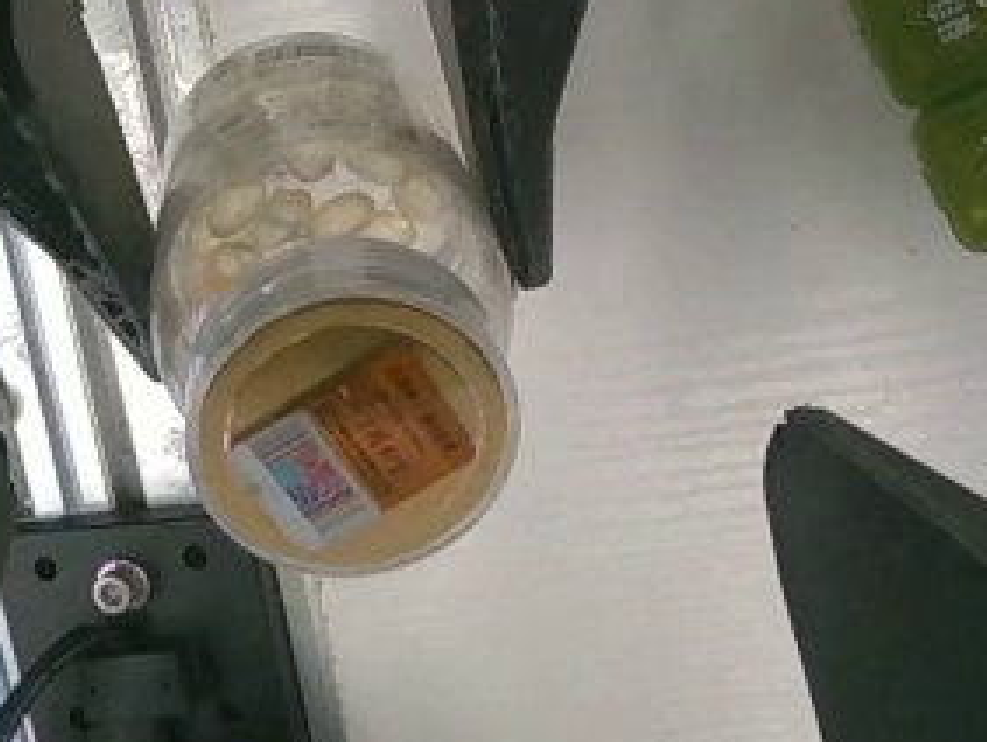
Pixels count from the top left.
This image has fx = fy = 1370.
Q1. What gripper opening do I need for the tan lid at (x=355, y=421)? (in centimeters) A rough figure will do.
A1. About 4 cm across.

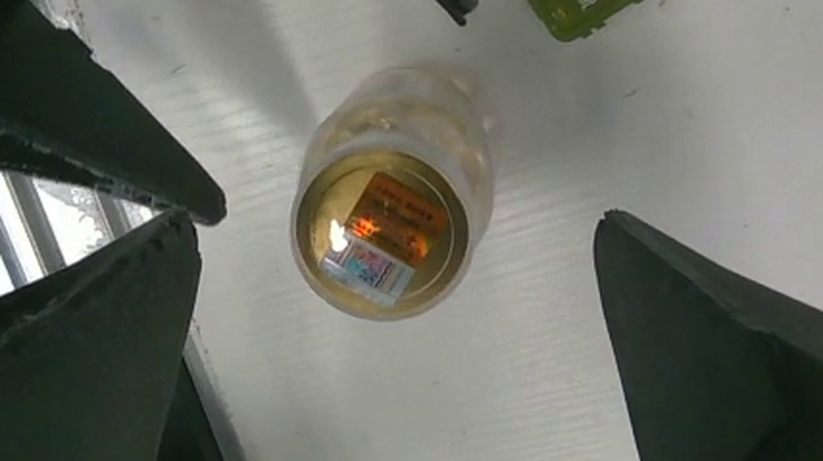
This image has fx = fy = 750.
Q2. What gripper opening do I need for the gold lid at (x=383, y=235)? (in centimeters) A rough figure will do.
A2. About 4 cm across.

